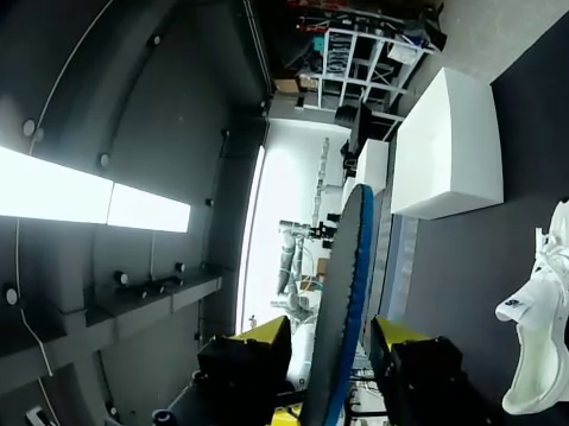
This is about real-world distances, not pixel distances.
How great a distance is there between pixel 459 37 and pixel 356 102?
301.7 cm

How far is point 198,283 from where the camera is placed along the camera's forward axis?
4.017m

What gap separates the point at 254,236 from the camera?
16.557 ft

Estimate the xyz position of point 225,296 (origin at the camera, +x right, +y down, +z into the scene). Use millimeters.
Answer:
(-1252, 1649, 4782)

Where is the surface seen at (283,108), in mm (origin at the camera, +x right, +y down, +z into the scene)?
(-94, -2267, 5110)

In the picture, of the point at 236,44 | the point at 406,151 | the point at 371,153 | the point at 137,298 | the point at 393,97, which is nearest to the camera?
the point at 406,151

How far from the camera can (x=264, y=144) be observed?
16.979 feet

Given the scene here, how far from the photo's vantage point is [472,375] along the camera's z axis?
0.324 m

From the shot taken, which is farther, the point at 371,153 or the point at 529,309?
the point at 371,153

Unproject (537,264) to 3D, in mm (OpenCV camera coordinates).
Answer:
(290, 57, 172)

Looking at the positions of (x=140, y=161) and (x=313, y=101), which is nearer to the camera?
(x=140, y=161)

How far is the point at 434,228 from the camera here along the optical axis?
678 millimetres

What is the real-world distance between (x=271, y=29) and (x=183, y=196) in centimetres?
293.5

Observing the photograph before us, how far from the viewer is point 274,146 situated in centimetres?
516.2

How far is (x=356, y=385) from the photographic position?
3.600 meters

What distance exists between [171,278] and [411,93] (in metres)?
4.766

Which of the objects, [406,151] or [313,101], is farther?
[313,101]

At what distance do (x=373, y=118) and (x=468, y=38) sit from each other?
215.9cm

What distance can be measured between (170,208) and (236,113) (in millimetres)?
3659

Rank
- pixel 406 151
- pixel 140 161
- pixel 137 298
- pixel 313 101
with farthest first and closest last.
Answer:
pixel 313 101
pixel 140 161
pixel 137 298
pixel 406 151

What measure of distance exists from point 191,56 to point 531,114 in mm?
4046

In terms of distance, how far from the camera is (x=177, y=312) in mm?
3898

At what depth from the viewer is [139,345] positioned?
2766 mm
